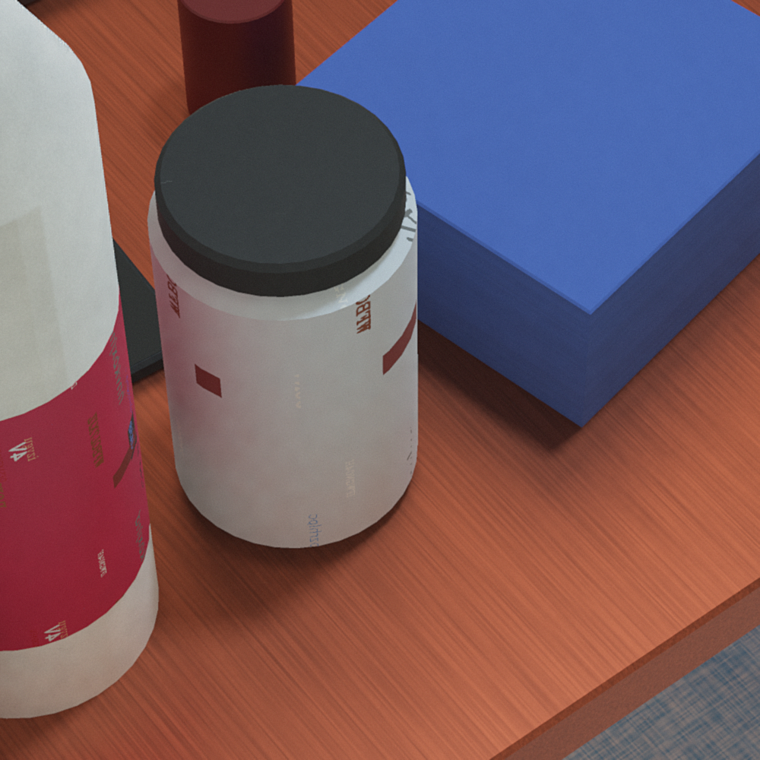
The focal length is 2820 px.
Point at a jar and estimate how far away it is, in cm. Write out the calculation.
Position in the image: (287, 313)
Opposite edges: (158, 316), (416, 316)
Span in pixels = 416 - 158 = 258 px
True span: about 8.1 cm
Depth = focal length * true span / span in pixels = 2820 * 8.1 / 258 = 88.5 cm
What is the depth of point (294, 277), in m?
0.828
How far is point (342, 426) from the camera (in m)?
0.886
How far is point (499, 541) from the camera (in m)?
0.940
